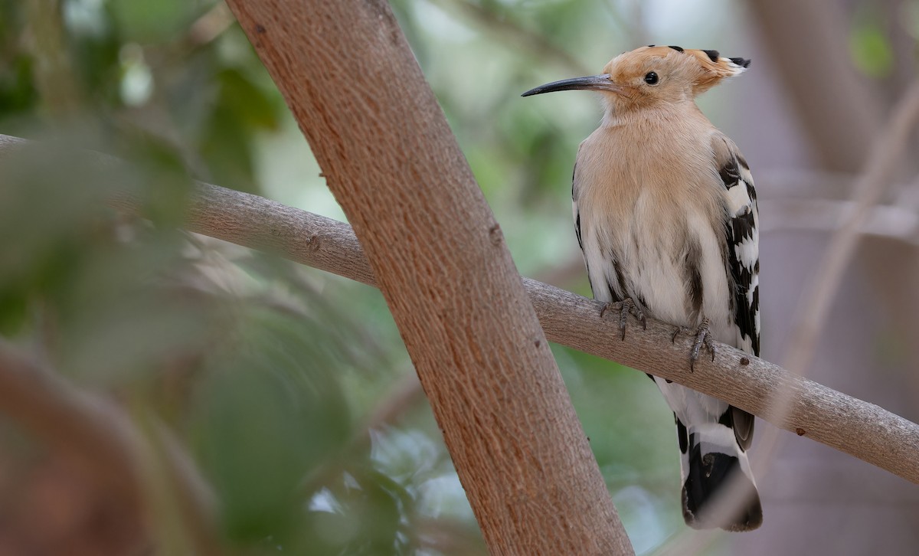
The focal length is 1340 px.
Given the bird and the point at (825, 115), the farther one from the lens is the point at (825, 115).
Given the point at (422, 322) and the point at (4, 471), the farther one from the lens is the point at (4, 471).
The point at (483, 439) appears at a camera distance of 50.7 cm.
